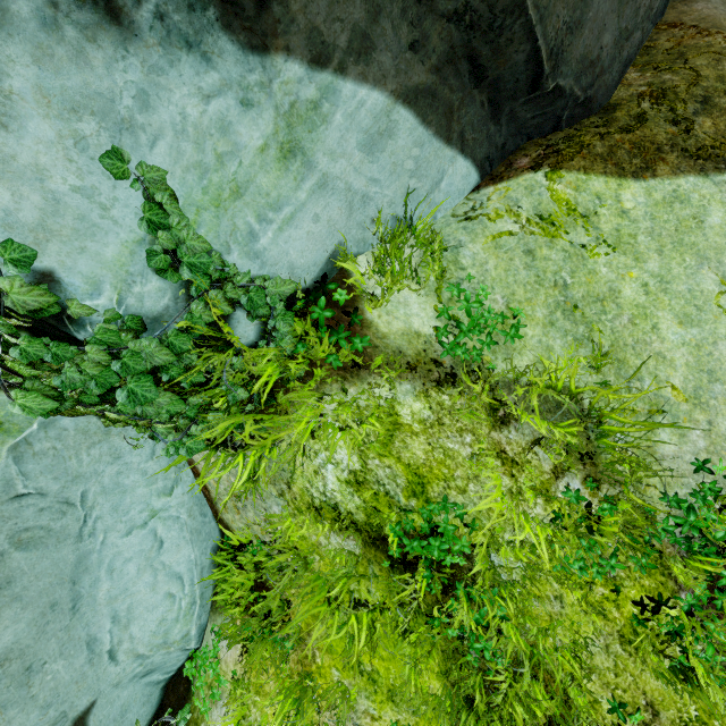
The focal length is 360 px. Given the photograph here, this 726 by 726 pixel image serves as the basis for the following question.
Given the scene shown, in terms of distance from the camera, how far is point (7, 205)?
1.63 m

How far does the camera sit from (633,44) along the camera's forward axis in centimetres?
262

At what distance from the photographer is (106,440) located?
8.68 feet

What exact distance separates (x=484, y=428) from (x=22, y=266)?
2669 mm

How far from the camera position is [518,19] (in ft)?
6.64

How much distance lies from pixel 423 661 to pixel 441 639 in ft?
0.63

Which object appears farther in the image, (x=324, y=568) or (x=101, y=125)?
(x=324, y=568)

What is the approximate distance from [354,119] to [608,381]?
7.31 ft

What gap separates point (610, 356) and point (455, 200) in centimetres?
156

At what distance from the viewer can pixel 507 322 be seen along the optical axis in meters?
2.52

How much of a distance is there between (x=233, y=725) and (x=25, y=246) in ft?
12.1

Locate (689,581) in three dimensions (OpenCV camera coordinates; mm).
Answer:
(1885, 1262, 2098)

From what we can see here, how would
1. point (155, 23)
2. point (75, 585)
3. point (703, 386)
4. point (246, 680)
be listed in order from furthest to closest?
1. point (246, 680)
2. point (75, 585)
3. point (703, 386)
4. point (155, 23)

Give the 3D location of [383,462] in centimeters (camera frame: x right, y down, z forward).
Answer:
(15, 73, 266)

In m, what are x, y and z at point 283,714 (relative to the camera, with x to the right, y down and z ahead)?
(-0.58, 2.55, 2.64)

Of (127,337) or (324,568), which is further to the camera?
(324,568)

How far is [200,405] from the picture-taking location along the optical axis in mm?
2336

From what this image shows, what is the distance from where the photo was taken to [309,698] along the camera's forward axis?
8.95 ft

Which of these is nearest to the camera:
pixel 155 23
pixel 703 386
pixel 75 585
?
pixel 155 23

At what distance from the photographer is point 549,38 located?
2152 millimetres

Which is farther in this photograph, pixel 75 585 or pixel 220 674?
pixel 220 674

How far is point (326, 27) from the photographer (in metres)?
1.83

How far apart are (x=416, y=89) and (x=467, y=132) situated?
0.56 m
